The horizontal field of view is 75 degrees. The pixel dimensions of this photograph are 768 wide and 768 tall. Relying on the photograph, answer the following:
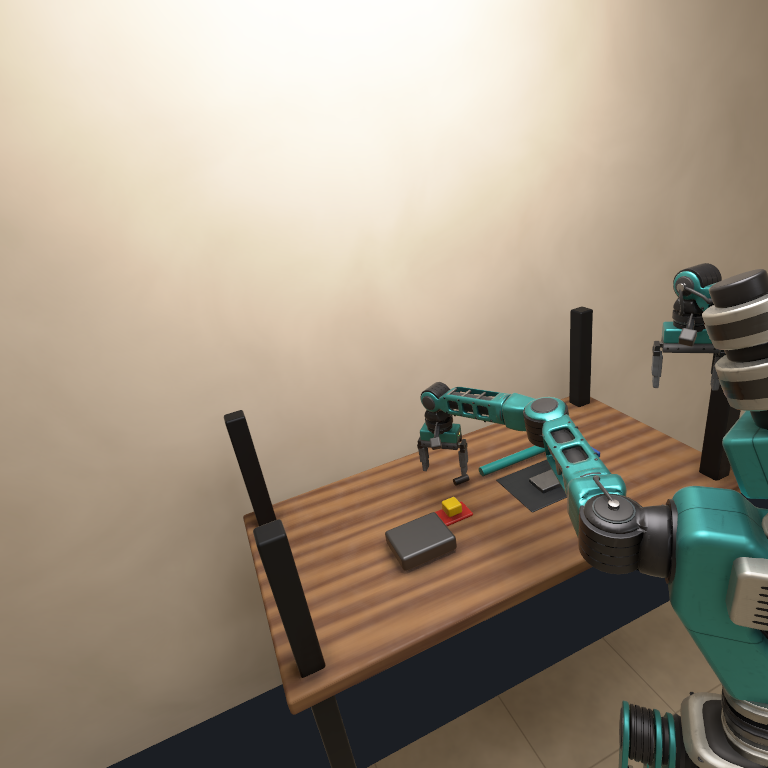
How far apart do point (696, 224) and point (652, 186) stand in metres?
0.286

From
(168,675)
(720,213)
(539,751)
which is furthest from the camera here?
(720,213)

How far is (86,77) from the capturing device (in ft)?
3.381

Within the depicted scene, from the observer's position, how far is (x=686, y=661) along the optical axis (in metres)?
1.691

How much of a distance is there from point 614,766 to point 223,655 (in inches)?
49.26

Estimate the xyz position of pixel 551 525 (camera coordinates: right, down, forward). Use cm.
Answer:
(40.2, 33.9, 119.5)

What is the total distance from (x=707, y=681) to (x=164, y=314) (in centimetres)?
200.3

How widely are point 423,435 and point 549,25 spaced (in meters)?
1.170

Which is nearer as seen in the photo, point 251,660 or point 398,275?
point 398,275

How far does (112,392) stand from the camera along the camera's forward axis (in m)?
1.262

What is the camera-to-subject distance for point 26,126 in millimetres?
1021

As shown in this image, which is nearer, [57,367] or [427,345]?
[57,367]

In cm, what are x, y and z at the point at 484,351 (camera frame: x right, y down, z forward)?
(33.5, -10.8, 166.1)

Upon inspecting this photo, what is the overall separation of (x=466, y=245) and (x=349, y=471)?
0.798 meters

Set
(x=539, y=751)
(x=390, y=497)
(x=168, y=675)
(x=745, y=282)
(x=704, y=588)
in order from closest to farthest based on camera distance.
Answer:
1. (x=745, y=282)
2. (x=704, y=588)
3. (x=390, y=497)
4. (x=539, y=751)
5. (x=168, y=675)

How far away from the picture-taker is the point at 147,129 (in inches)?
43.33

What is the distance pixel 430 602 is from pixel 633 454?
740 mm

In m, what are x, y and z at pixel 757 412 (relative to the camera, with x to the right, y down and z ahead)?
(0.440, 0.034, 0.587)

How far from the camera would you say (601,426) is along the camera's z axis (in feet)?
5.053

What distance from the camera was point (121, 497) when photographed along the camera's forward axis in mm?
1364

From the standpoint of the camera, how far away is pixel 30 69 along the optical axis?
0.994m

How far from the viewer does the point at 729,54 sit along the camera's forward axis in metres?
1.624

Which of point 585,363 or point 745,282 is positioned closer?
point 745,282
